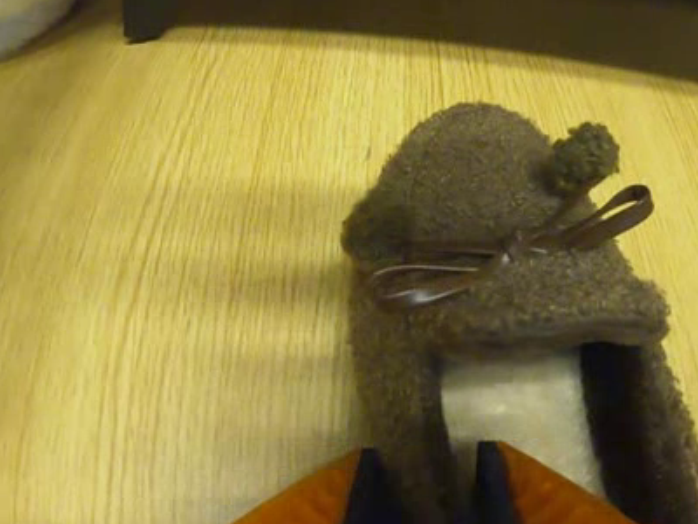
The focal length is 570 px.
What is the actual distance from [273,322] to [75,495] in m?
0.109

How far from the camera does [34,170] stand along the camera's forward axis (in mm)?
242

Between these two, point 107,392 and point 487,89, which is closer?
point 107,392

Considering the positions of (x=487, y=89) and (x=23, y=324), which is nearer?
(x=23, y=324)

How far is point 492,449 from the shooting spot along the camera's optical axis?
13.8cm

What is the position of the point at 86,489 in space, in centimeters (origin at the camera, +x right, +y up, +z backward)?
(-9.7, -9.4, -17.2)

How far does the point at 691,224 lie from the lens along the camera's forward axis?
0.237m

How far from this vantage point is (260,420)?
0.191m

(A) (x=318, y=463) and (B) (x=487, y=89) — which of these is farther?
(B) (x=487, y=89)

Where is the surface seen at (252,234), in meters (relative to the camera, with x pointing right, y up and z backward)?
(-0.040, 0.012, -0.229)

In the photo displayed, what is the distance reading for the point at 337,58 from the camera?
28.6 cm

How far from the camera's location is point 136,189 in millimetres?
239

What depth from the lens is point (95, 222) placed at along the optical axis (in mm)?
229

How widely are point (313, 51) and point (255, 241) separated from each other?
138mm

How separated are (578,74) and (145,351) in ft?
0.918

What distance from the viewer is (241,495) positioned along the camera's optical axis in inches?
6.94

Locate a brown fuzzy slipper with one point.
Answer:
(517, 273)

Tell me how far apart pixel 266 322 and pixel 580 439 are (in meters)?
0.122
